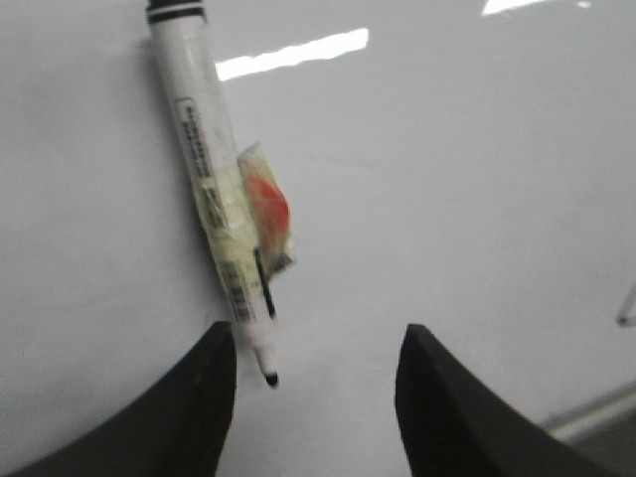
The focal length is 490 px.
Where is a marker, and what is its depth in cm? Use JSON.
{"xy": [177, 22], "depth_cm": 13.2}
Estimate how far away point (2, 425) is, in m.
0.17
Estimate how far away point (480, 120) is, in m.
0.19
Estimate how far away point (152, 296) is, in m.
0.17
